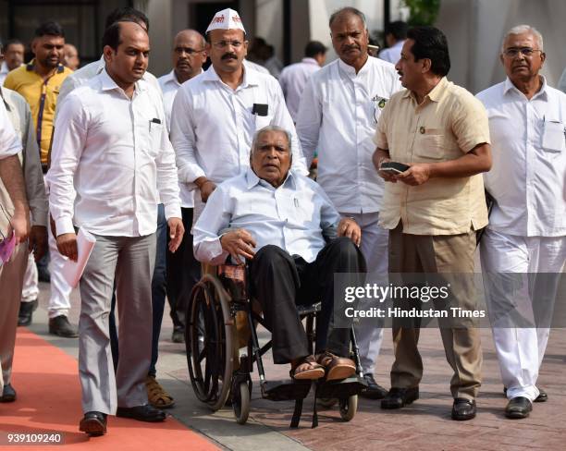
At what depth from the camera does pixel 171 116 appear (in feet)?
25.1

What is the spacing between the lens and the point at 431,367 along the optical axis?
7.91 metres

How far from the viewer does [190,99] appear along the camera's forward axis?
7551 mm

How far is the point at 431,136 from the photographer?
6.61m

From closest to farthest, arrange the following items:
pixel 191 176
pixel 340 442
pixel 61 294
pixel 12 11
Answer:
pixel 340 442
pixel 191 176
pixel 61 294
pixel 12 11

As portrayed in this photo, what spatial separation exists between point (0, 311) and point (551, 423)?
2.97 meters

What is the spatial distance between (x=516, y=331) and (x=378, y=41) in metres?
12.6

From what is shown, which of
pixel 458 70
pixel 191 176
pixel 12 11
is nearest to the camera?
pixel 191 176

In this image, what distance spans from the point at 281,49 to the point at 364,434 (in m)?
13.7

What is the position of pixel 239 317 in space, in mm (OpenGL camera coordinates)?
(-231, -494, -6863)

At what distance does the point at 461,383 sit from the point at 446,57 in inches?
67.4

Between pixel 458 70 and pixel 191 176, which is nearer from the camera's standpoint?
pixel 191 176

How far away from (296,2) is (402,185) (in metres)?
13.0

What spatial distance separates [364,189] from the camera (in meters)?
7.40

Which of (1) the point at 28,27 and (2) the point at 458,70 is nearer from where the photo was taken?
(2) the point at 458,70

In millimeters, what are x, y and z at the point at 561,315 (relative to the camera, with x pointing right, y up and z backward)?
(2129, -688, -9766)

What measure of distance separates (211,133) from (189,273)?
1316 millimetres

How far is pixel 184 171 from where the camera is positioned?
7465 millimetres

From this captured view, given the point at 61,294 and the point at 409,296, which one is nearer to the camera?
the point at 409,296

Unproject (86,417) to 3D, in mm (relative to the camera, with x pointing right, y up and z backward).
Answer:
(-960, -938, -6250)

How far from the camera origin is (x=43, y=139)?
33.1 feet

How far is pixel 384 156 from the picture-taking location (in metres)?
7.00

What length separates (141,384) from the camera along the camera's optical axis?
6.73 meters
